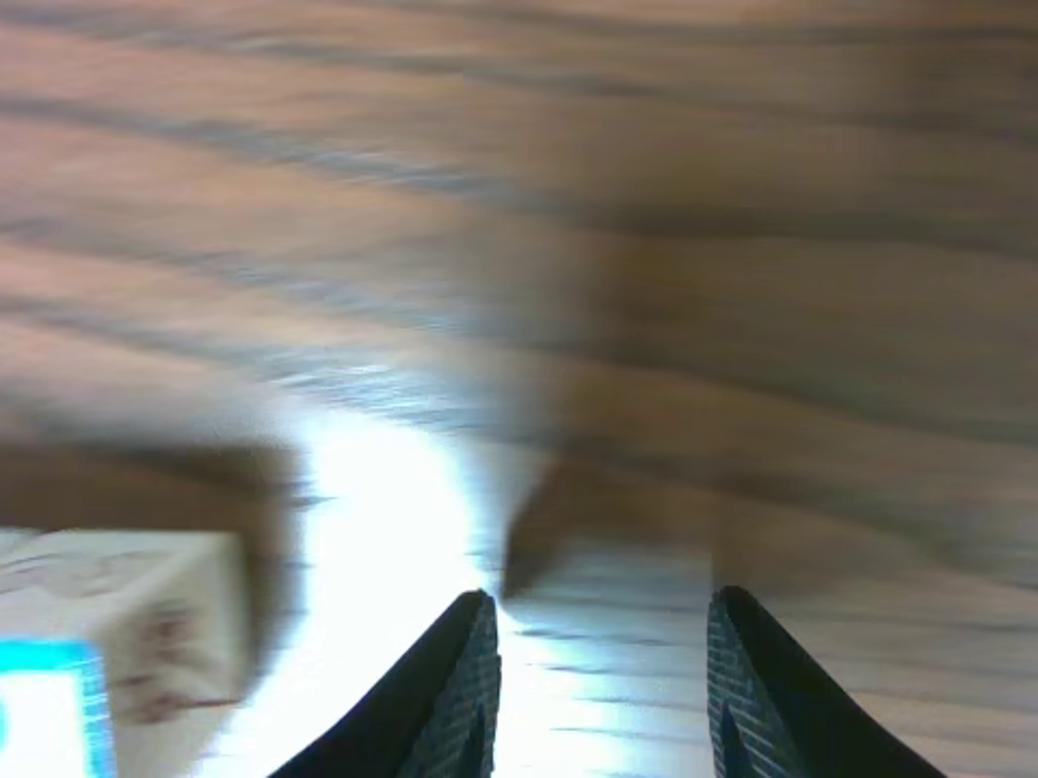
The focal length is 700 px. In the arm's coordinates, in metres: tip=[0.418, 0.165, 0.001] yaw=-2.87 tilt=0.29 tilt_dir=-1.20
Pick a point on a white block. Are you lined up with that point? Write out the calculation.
White block: pixel (78, 638)
Going straight down, the gripper lands at: (596, 612)
Error right in the image ≈ -0.060 m
Error up in the image ≈ 0.006 m, ignoring height (the point only appears below the landing spot because of the viewpoint)
Image right, in the arm's axes = (cos(yaw), sin(yaw)) = (cos(-2.87), sin(-2.87)) = (-0.963, -0.268)
Image up, in the arm's axes = (-sin(yaw), cos(yaw)) = (0.268, -0.963)
Move = error right · image right + error up · image up = -0.060 · (-0.963, -0.268) + 0.006 · (0.268, -0.963) = (0.059, 0.010) m
Target = tip + move = (0.418, 0.165) + (0.059, 0.010) = (0.477, 0.175) m
Distance to move = √(0.059² + 0.010²) = 0.060 m
Lined up (within 0.02 m)? 0.060 ≥ 0.02, so no
